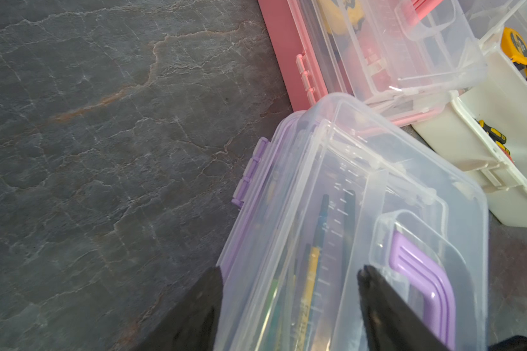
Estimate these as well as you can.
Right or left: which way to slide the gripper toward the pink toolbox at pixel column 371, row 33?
That's right.
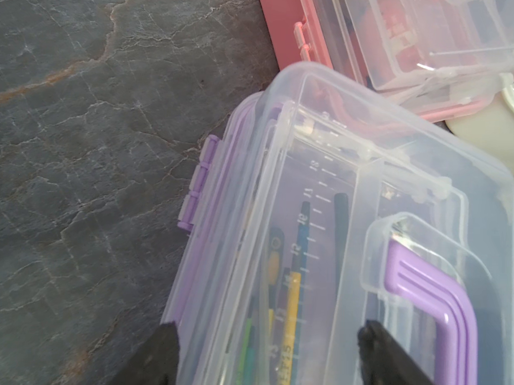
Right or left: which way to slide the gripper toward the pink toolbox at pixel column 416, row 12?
That's right.
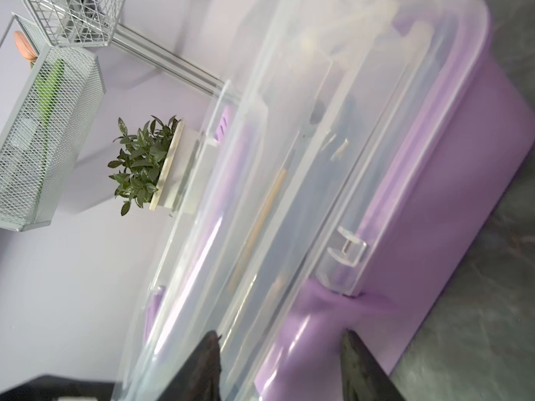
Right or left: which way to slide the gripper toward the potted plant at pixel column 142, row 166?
That's left.
